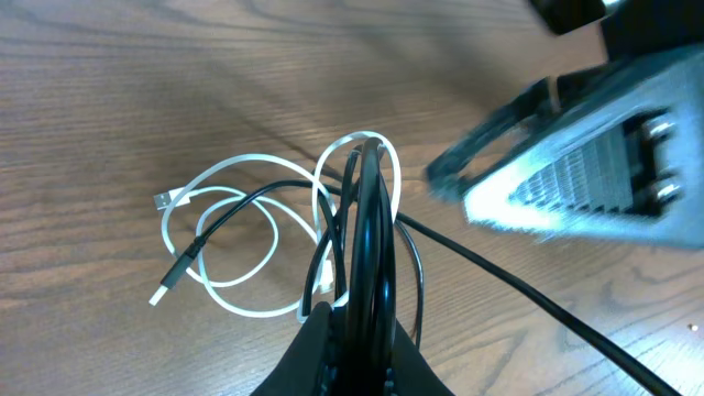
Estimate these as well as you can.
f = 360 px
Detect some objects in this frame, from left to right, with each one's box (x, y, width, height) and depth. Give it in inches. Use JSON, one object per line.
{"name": "white USB cable", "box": [150, 131, 250, 187], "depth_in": 11.7}
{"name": "black cable", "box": [395, 221, 30, 128], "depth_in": 14.2}

